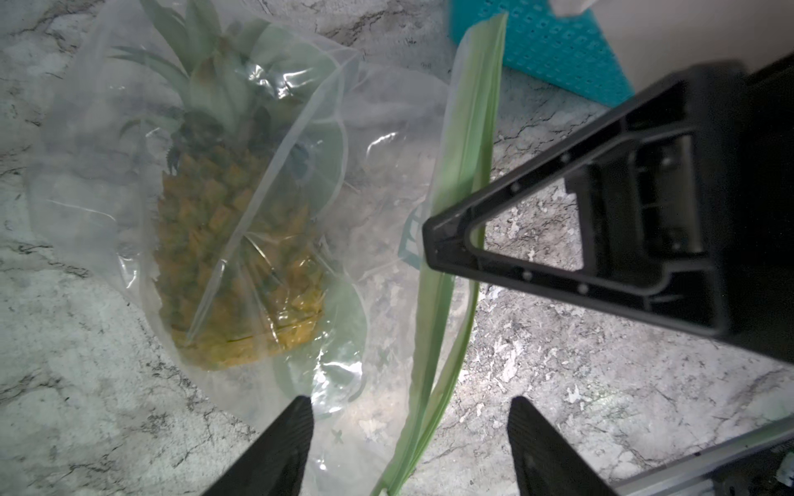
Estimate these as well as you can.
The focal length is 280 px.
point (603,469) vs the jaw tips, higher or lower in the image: lower
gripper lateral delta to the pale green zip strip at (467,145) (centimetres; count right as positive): 2.0
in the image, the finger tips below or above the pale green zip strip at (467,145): below
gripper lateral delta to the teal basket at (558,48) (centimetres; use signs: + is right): 12.3
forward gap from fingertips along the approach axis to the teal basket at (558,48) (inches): 8.2
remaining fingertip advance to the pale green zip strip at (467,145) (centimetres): 3.4
